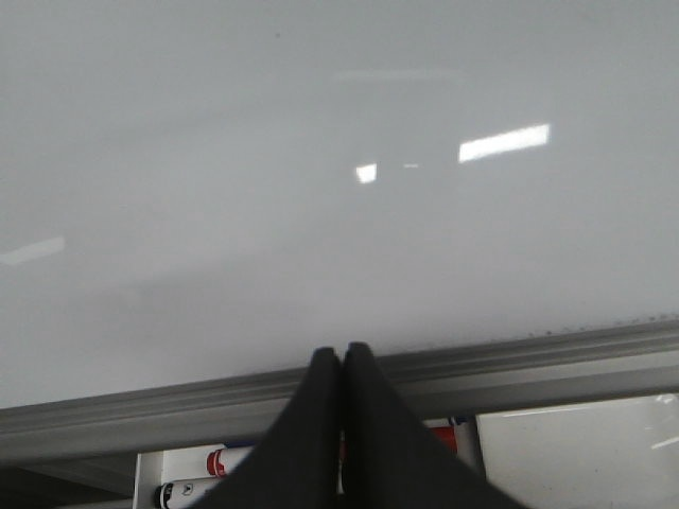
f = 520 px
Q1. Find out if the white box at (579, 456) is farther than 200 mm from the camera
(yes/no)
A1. Yes

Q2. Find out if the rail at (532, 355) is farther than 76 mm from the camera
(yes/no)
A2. Yes

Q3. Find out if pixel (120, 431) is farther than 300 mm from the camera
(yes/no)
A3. No

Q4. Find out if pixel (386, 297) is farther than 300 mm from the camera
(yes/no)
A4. No

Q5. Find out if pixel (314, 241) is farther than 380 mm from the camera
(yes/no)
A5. No

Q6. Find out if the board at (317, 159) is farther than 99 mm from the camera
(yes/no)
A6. Yes

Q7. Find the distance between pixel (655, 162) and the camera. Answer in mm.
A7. 143 mm

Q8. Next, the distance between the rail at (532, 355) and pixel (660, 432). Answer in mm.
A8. 224 mm

